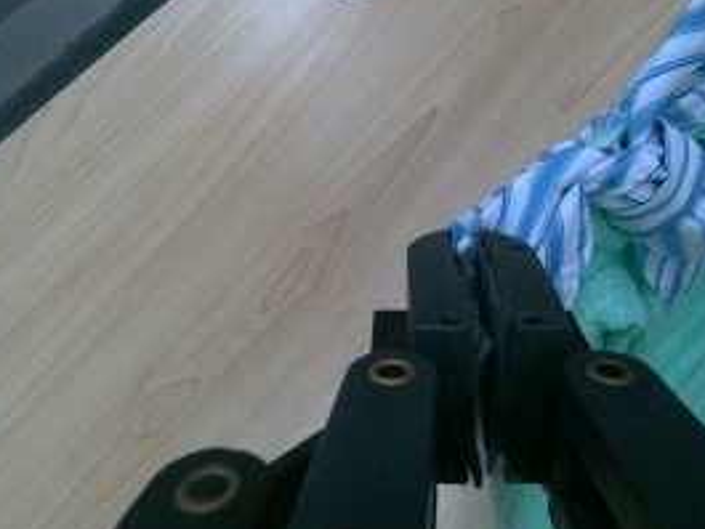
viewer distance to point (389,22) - 32 centimetres
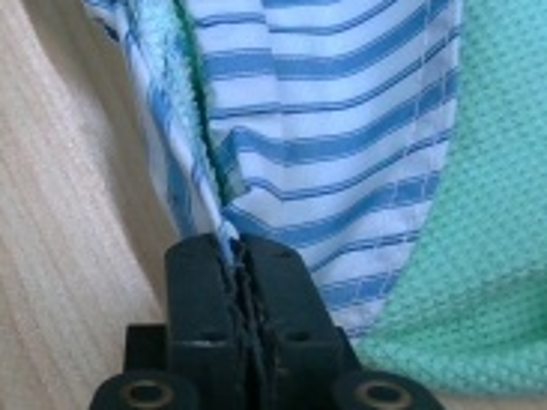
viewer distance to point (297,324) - 8 centimetres
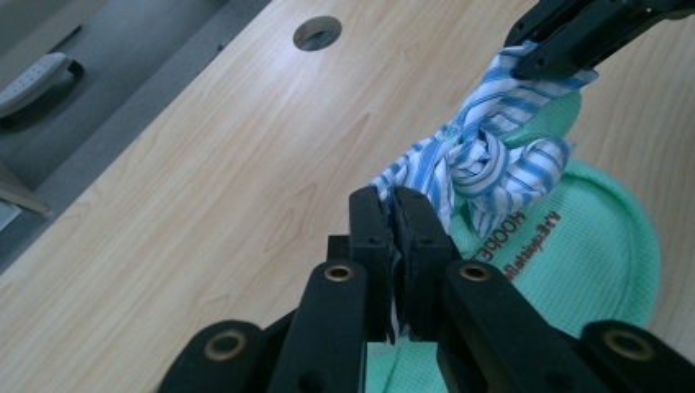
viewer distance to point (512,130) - 15 centimetres
